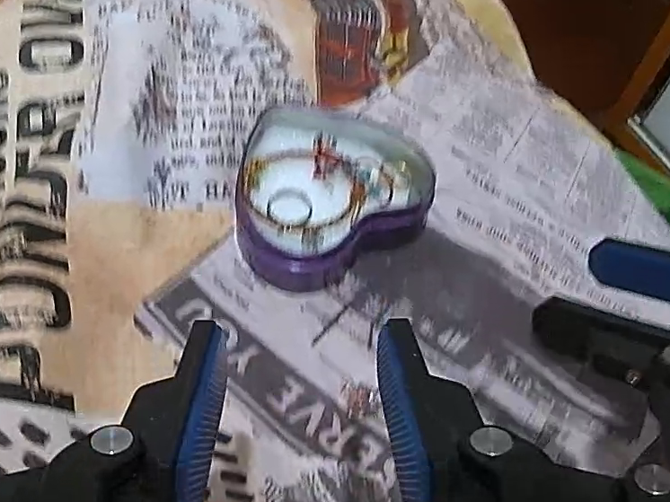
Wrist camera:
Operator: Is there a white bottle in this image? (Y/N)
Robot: N
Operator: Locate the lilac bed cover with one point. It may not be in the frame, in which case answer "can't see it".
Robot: can't see it
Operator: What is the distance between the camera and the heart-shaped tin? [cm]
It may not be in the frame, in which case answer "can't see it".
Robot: 26.4
